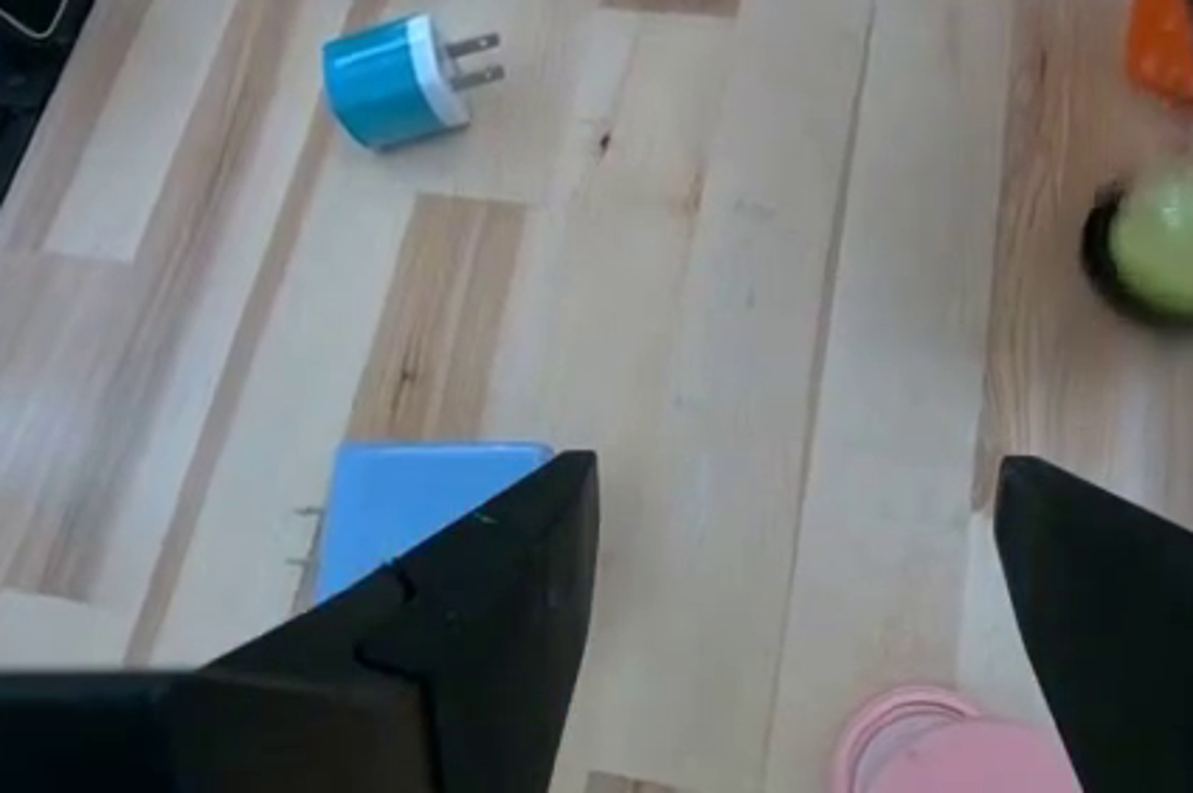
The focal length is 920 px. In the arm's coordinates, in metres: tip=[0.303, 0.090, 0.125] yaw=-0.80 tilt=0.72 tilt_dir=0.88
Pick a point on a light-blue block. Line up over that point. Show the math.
Light-blue block: pixel (409, 487)
Spot straight below the gripper: (801, 593)
Offset right in the picture ≈ -0.098 m
Offset up in the picture ≈ 0.024 m
Picture right, in the arm's axes = (cos(yaw), sin(yaw)) = (cos(-0.80), sin(-0.80)) = (0.697, -0.717)
Picture up, in the arm's axes = (-sin(yaw), cos(yaw)) = (0.717, 0.697)
Move = offset right × picture right + offset up × picture up = -0.098 × (0.697, -0.717) + 0.024 × (0.717, 0.697) = (-0.051, 0.087) m
Target = tip + move = (0.303, 0.090) + (-0.051, 0.087) = (0.252, 0.177) m
Length of the move = √((-0.051)² + 0.087²) = 0.101 m
Already lined up (within 0.02 m)? 0.101 ≥ 0.02, so no
